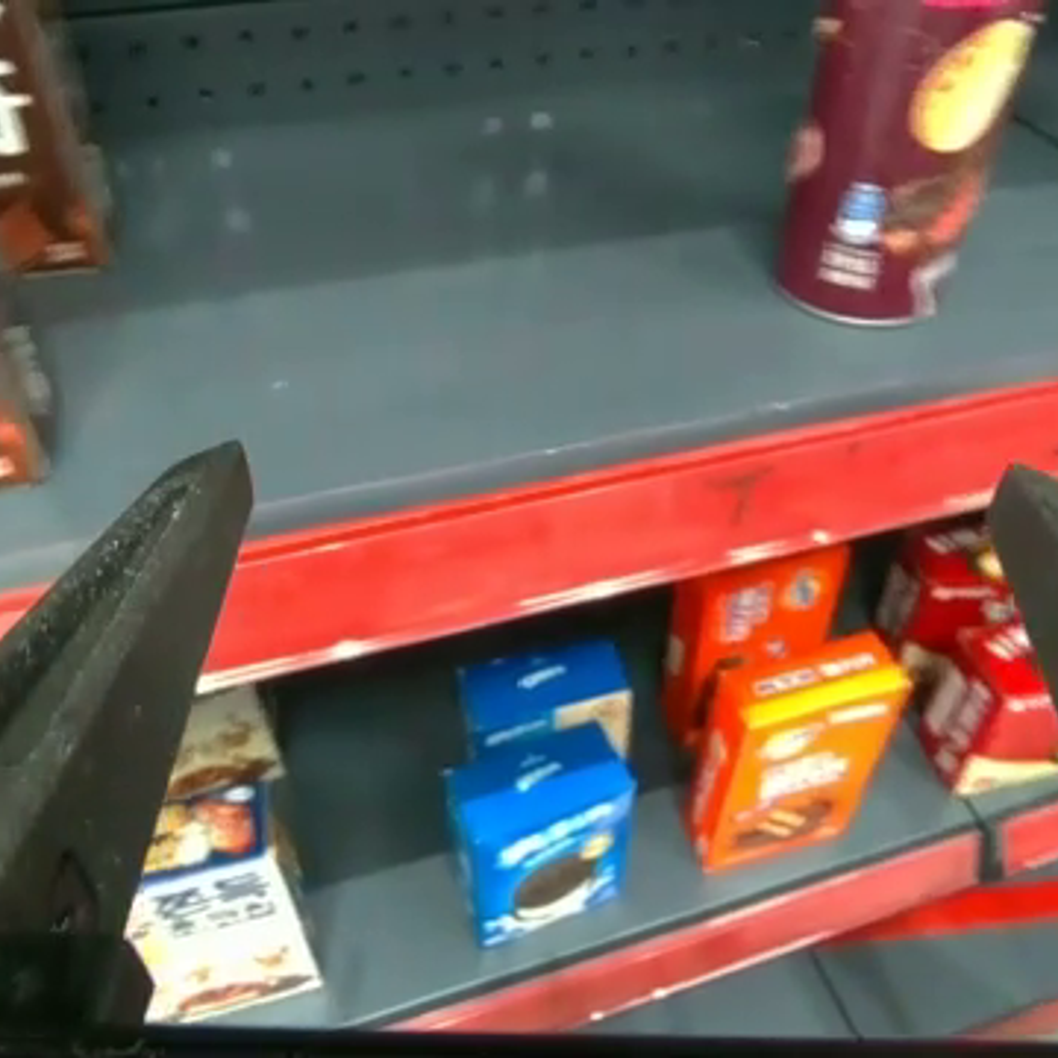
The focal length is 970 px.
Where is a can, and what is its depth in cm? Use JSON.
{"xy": [918, 57], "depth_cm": 29.5}
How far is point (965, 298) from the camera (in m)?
0.38
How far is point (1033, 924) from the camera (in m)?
1.02
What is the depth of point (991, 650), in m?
0.65
